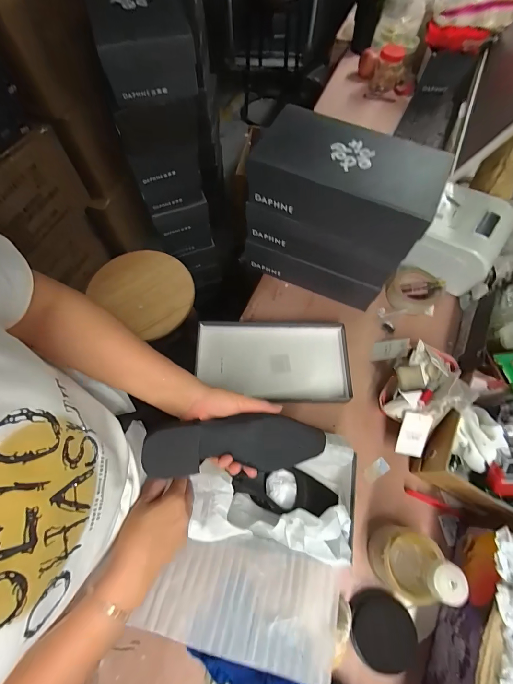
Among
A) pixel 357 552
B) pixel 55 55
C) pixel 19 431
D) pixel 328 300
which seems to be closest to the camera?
pixel 19 431

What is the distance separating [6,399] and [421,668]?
63.8cm

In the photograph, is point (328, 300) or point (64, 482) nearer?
point (64, 482)

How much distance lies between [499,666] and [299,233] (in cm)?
65.4

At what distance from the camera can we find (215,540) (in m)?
0.446

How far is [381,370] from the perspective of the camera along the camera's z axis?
649 mm

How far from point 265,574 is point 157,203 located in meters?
0.839

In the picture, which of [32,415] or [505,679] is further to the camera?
[505,679]

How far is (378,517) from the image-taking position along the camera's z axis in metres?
0.552

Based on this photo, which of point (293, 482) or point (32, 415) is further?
point (293, 482)

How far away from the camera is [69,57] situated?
3.039 ft

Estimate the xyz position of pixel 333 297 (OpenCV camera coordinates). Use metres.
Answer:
(0.179, -0.103, 0.737)

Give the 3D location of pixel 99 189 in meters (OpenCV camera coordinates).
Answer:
(-0.628, -0.613, 1.281)

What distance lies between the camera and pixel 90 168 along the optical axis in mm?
1220

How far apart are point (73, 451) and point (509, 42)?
4.881ft

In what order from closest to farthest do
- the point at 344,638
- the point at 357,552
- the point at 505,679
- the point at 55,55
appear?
the point at 505,679 < the point at 344,638 < the point at 357,552 < the point at 55,55

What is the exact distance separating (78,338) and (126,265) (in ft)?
1.912

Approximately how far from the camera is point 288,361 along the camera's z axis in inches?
26.41

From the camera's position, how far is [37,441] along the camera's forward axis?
23.0 centimetres

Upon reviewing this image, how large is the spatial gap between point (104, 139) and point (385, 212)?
1136 mm

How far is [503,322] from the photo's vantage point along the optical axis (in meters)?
0.564

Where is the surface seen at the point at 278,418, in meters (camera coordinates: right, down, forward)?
(0.030, 0.102, 0.430)

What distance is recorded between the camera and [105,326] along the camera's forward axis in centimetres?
38.0
